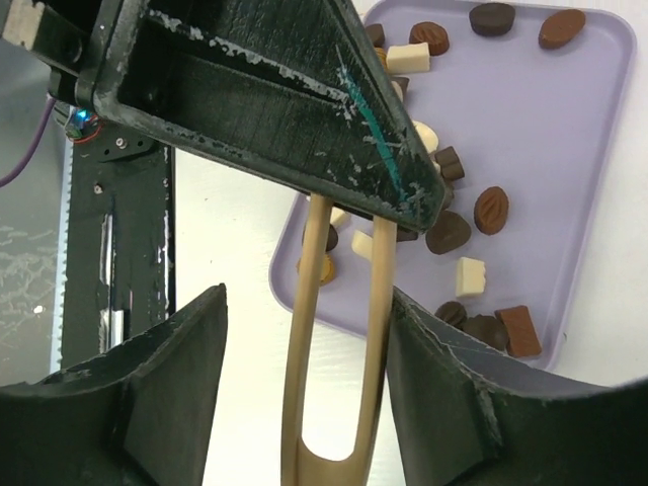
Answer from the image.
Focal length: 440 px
1. In which direction and by how much should the end effector translate sideways to align with the chocolate at pixel (x=450, y=232)? I need it in mm. Just the number. Use signs: + is left.
-109
2. gripper has to go left to reach the lilac tray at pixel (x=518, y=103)? (yes/no)
No
3. How far must I push the gripper forward so the fingertips line up with the chocolate at pixel (x=450, y=232)? I need it in mm. Just the number.
133
4. how far ahead along the gripper direction is the lilac tray
I need it in mm. Just the number.
232
